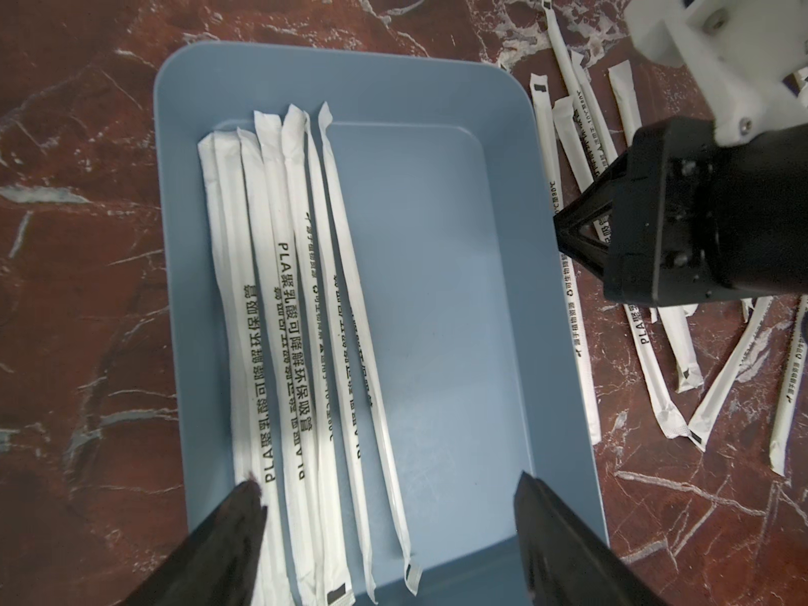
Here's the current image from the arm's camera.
**Question:** I want to know how far the straws @ (x=294, y=315) is from the camera.
**Answer:** About 17.3 cm.

**Question:** Horizontal and vertical move so the jaws point at the straws @ (x=294, y=315)?
**Answer:** Move 4.8 cm left and 0.4 cm up to align with the straws @ (x=294, y=315).

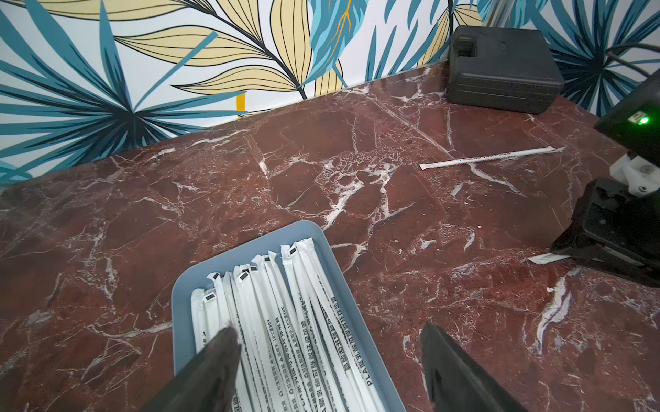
**Question:** I want to know how far the straws @ (x=285, y=321) is from the camera.
**Answer:** About 26.9 cm.

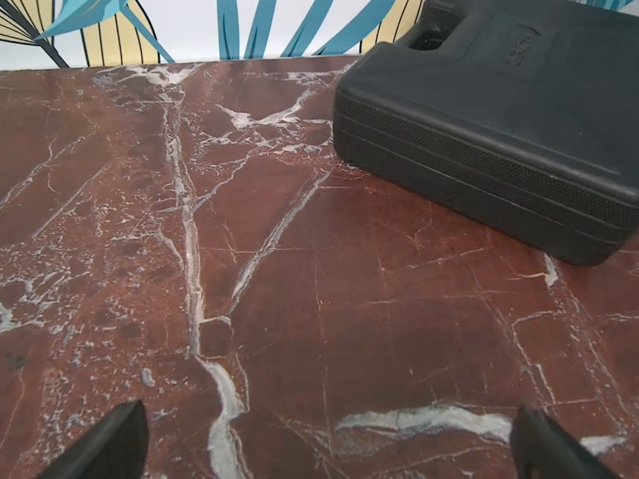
**Question:** I want to know how far the black case @ (x=504, y=120) is from the camera.
**Answer:** About 22.4 cm.

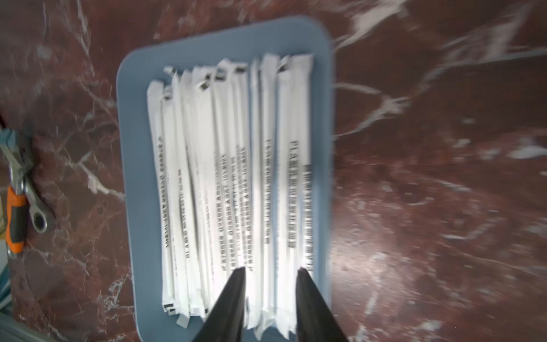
**Question:** I want to know how far the straws @ (x=230, y=177) is from the camera.
**Answer:** About 19.2 cm.

